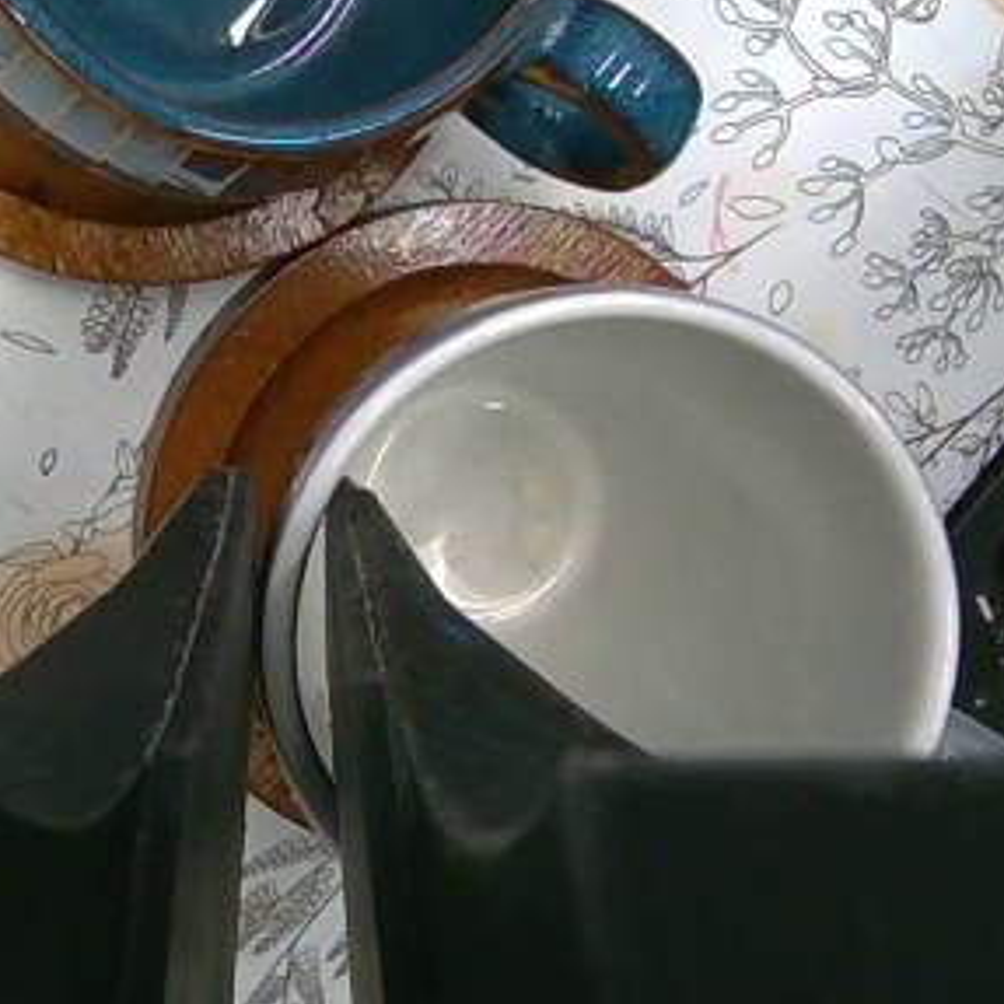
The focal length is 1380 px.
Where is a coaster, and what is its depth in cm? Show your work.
Pixel: (369, 292)
Edges: (140, 494), (572, 216)
Span in the image = √((572 - 140)² + (494 - 216)²) = 514 px
Actual span ≈ 8.4 cm
Distance from the camera = focal length × actual span / span in the image = 1380 × 8.4 / 514 = 22.6 cm
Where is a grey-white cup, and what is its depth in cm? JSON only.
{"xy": [631, 477], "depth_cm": 17.3}
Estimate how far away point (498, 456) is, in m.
0.181
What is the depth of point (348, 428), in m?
0.130
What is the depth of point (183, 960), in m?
0.075
